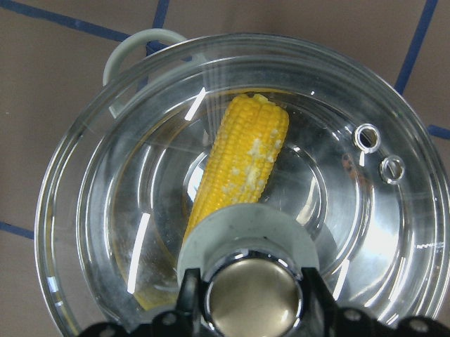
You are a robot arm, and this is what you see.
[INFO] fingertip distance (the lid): 117 mm
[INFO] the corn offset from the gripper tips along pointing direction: 86 mm
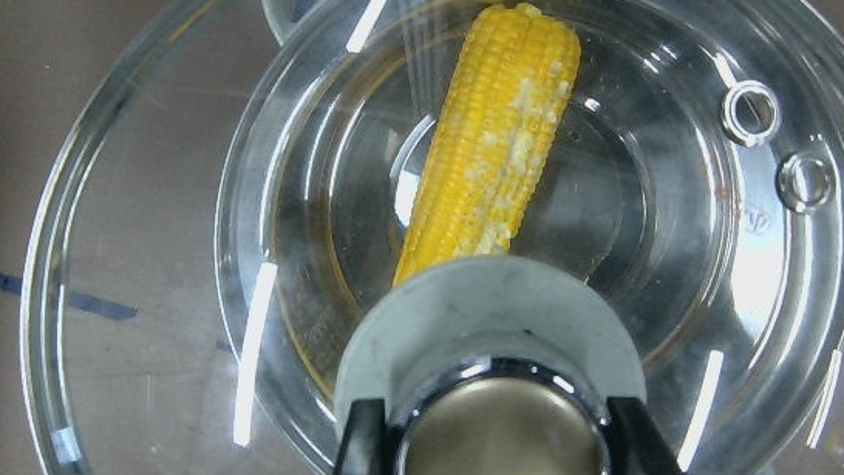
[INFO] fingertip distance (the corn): 154 mm
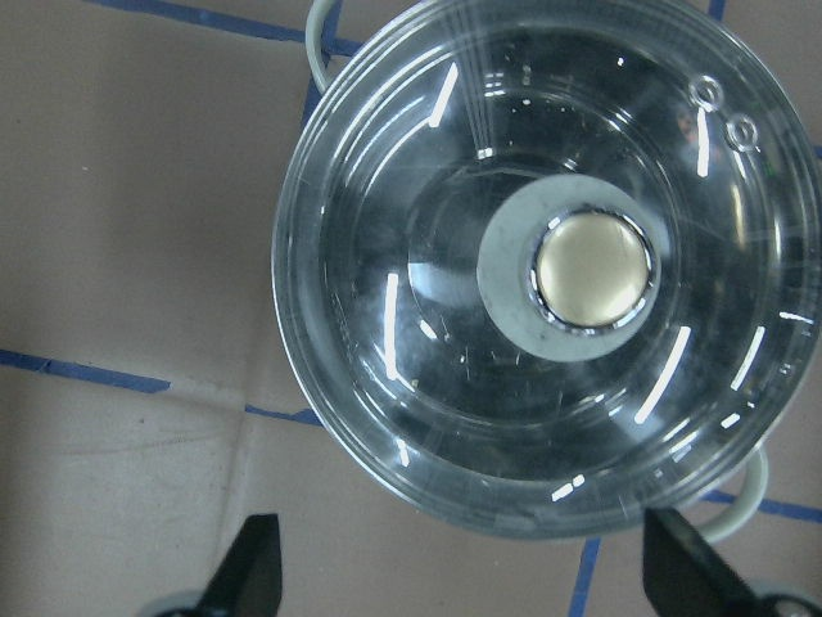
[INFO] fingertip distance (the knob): 93 mm
